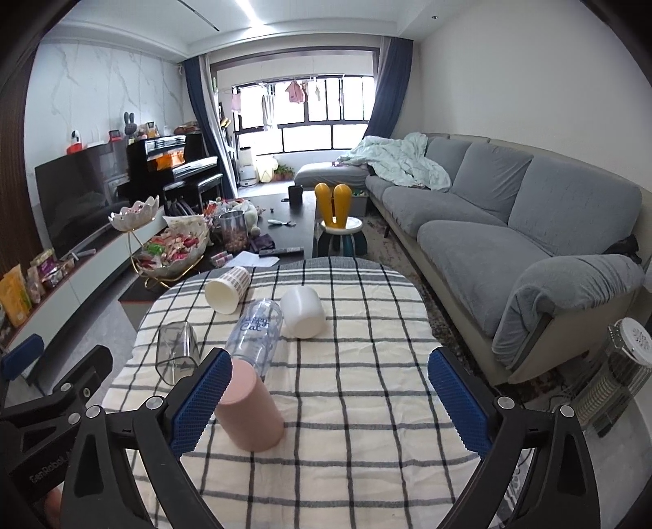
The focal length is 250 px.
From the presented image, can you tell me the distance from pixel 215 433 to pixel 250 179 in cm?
490.5

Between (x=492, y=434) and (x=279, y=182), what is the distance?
470.2 cm

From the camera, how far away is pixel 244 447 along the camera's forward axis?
0.238 m

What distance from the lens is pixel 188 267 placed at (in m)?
0.704

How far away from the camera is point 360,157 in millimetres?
2406

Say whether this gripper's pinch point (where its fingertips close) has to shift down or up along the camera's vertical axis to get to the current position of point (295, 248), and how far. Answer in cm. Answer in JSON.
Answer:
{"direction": "up", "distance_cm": 14.9}

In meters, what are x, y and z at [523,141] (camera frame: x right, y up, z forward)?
(1.373, 0.984, 1.171)

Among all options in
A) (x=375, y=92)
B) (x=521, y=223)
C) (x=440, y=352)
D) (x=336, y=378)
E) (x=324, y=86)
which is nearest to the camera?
(x=440, y=352)

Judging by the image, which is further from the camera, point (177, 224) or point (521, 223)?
point (521, 223)

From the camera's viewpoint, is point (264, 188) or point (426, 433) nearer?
point (426, 433)

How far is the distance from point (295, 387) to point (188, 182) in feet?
9.176

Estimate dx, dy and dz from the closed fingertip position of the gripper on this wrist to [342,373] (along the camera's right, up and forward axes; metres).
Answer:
(0.018, -0.101, 0.222)

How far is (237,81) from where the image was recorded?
297.1 centimetres

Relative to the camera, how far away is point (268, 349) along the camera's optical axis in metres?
0.330

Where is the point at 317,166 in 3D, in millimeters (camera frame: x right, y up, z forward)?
(-141, 1333, 2715)

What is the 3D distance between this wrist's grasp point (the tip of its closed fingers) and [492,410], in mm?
86

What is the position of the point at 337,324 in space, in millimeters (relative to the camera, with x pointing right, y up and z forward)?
(15, -78, 440)

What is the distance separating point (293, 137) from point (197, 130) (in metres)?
1.994

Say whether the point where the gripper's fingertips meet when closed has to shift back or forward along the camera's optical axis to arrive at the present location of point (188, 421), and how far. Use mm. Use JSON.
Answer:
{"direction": "back", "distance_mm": 65}

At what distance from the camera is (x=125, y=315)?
4.004 ft

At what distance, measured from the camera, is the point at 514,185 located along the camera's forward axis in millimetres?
1127

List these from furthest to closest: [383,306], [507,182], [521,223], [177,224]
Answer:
[507,182] → [521,223] → [177,224] → [383,306]

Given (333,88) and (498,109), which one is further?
(333,88)

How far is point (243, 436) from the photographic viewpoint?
0.731 ft

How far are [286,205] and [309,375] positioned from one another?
1.270 metres

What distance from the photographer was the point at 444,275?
918 millimetres

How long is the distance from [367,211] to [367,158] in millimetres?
550
